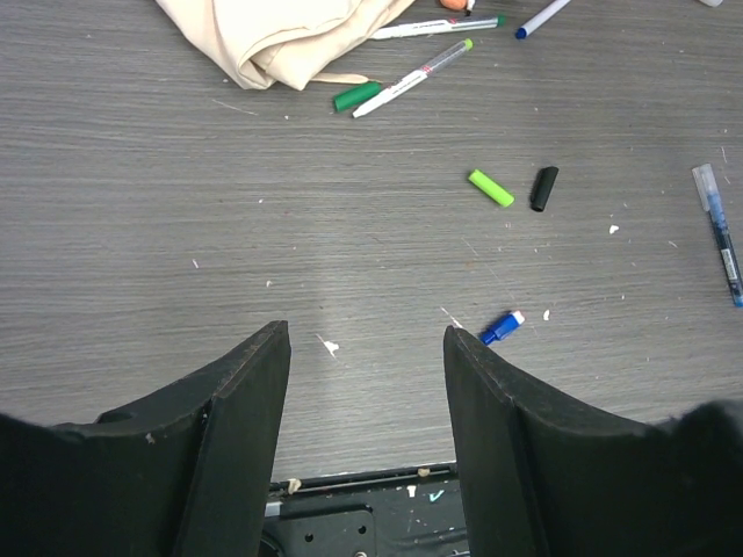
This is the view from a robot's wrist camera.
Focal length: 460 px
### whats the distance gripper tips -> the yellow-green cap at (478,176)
~27cm

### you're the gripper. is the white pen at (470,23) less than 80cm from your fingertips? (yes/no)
Yes

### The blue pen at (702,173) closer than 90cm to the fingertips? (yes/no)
Yes

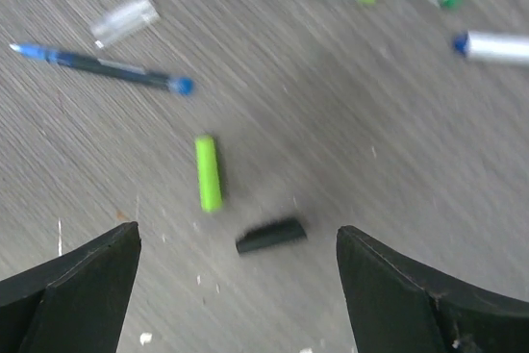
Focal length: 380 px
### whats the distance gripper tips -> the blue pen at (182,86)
~11cm

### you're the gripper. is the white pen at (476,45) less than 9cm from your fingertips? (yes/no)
No

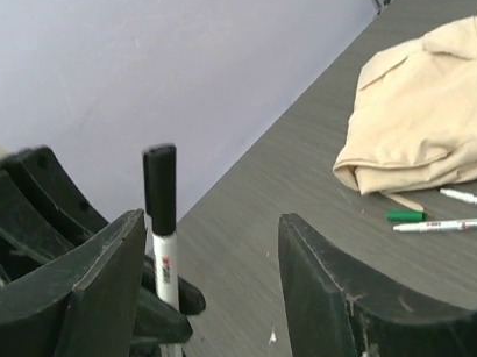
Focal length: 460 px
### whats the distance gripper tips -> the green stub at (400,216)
~43cm

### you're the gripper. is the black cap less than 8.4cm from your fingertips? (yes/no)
Yes

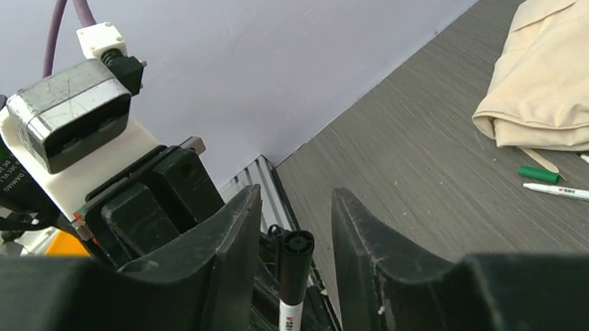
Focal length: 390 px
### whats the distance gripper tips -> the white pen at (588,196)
~40cm

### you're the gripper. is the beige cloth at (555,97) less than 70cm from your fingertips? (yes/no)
Yes

